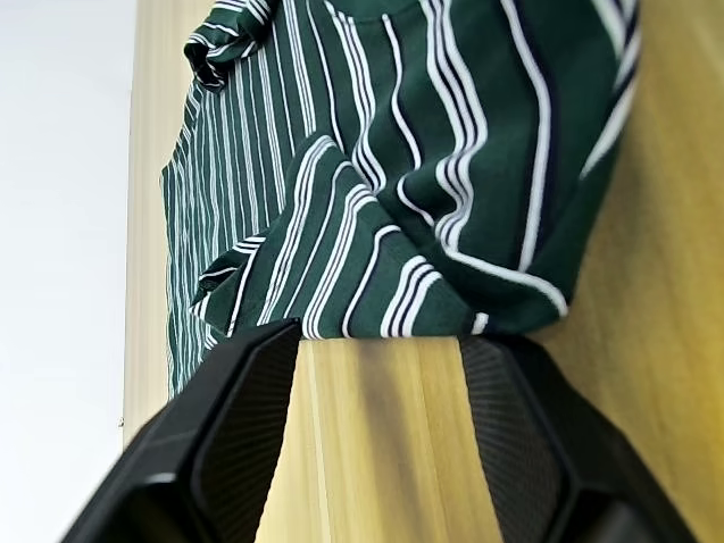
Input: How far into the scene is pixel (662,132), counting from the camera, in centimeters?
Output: 7.4 centimeters
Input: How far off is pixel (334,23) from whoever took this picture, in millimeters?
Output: 158 millimeters
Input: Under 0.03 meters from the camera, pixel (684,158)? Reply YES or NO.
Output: NO
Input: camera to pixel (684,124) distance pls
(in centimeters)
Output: 7.1 centimeters
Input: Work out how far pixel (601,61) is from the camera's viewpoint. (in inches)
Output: 3.2 inches
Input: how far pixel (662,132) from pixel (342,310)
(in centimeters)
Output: 9.7 centimeters
